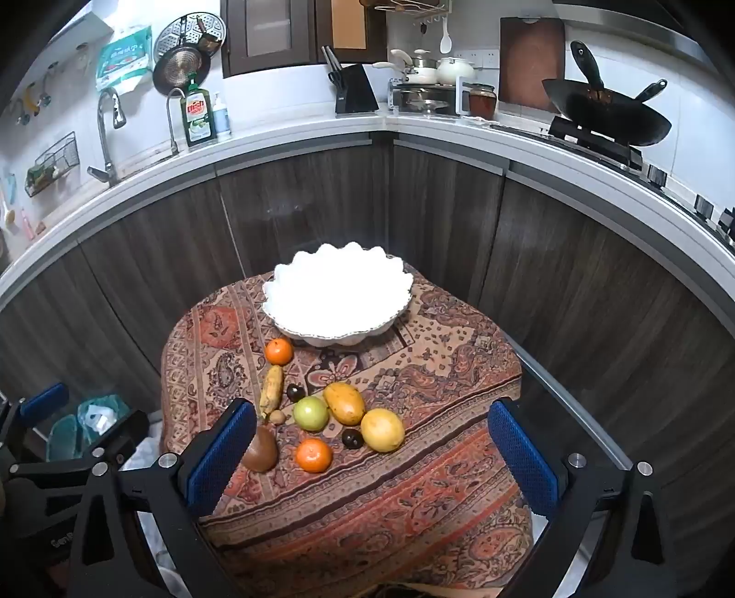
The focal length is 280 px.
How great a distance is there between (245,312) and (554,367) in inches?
25.47

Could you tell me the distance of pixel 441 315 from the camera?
1.780 ft

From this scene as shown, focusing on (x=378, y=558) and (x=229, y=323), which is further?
(x=229, y=323)

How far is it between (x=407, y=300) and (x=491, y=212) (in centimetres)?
23.3

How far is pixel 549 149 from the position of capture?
0.964 ft

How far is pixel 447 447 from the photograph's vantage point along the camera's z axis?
0.351 m

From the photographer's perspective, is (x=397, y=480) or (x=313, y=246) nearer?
(x=397, y=480)

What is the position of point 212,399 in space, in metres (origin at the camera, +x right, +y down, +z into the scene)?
(-0.267, 0.139, 0.409)

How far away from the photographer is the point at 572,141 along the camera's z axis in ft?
1.532

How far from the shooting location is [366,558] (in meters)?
0.246

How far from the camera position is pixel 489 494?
0.277 meters

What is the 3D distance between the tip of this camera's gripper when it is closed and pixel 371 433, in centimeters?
22.9

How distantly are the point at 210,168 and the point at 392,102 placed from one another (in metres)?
0.943

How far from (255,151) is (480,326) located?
61.4cm

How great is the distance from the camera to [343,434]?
0.357m

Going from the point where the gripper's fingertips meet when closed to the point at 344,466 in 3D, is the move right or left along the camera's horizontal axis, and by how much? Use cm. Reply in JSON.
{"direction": "left", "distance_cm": 3.7}

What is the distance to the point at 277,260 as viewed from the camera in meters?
0.729

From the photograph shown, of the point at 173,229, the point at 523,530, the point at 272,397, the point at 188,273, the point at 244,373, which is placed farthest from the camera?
the point at 188,273

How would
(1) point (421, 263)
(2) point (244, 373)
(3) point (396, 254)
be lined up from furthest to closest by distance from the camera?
1. (3) point (396, 254)
2. (1) point (421, 263)
3. (2) point (244, 373)

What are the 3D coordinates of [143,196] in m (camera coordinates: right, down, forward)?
(-0.505, -0.266, 0.432)

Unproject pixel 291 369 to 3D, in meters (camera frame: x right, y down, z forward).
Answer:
(-0.135, 0.090, 0.463)

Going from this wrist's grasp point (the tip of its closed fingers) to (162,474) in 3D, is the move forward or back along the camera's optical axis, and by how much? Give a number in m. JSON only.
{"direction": "back", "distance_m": 0.072}

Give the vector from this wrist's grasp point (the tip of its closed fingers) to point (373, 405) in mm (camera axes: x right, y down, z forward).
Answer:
(2, 97, 280)

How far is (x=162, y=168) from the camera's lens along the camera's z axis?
41.4 cm

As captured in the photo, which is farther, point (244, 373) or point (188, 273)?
point (188, 273)

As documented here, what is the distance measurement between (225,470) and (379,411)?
0.289 meters

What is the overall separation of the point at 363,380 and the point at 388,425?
0.122 m
